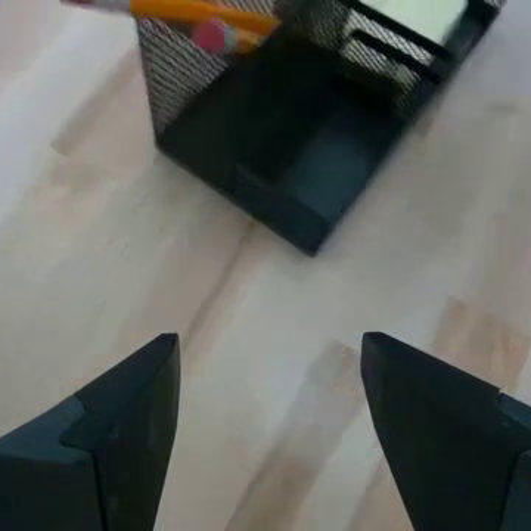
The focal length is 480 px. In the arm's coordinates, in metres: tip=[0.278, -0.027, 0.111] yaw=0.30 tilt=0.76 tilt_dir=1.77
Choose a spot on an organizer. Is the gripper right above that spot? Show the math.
Organizer: pixel (280, 118)
Going straight down, the gripper lands at: (227, 411)
Offset right in the picture: about 0.027 m
Offset up in the picture: about 0.155 m
Picture right, in the arm's axes = (cos(yaw), sin(yaw)) = (cos(0.30), sin(0.30)) = (0.955, 0.296)
Picture up, in the arm's axes = (-sin(yaw), cos(yaw)) = (-0.296, 0.955)
Move = offset right * picture right + offset up * picture up = 0.027 * (0.955, 0.296) + 0.155 * (-0.296, 0.955) = (-0.020, 0.156) m
Target = tip + move = (0.278, -0.027) + (-0.020, 0.156) = (0.258, 0.129) m
Length of the move = sqrt((-0.020)^2 + 0.156^2) = 0.157 m
Lined up (within 0.02 m)? 0.157 >= 0.02, so no
